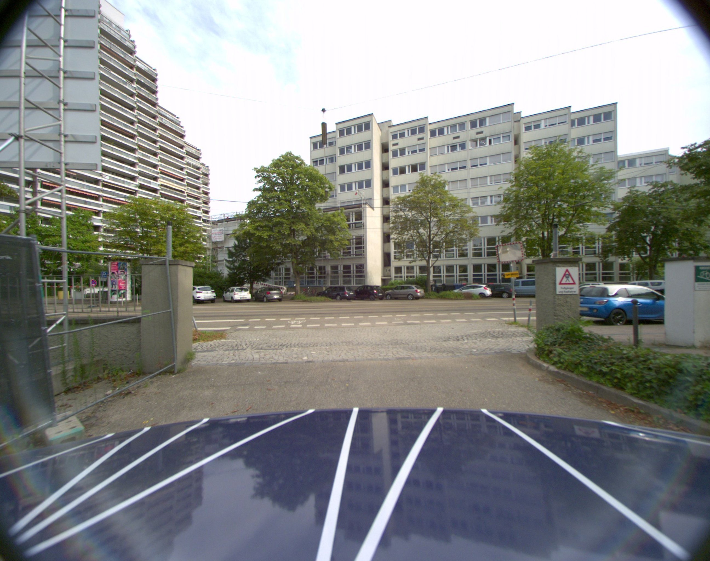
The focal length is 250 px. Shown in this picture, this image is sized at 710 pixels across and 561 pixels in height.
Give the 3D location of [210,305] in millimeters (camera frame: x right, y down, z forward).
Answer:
(-12695, 1906, 21709)

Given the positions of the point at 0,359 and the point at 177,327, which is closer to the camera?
the point at 0,359

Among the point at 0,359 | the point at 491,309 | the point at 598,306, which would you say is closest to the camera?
the point at 0,359

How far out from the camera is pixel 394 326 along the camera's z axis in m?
10.3

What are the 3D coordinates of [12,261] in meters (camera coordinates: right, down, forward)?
(-3.19, -0.21, 2.32)

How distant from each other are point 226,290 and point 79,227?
2665 cm

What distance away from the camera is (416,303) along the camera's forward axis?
19.6 metres

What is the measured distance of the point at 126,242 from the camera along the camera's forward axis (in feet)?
73.6

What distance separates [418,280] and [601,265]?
26433mm

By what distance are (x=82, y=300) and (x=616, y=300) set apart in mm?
14489

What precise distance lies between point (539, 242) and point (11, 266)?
33.0 meters

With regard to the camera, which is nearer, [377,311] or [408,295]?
[377,311]

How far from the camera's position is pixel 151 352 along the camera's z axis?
4.13 metres

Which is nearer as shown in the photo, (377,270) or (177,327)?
(177,327)

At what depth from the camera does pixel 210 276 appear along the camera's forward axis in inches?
1230

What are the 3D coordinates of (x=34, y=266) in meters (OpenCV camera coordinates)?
(-3.19, -0.16, 2.47)

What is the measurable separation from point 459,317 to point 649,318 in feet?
20.5

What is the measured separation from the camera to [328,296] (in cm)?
2463

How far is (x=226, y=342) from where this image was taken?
26.4 ft

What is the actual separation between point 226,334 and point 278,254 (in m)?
17.9

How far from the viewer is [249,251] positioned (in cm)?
2408

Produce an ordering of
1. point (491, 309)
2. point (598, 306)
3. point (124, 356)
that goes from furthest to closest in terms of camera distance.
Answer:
point (491, 309), point (598, 306), point (124, 356)

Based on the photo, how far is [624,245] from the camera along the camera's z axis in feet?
91.9
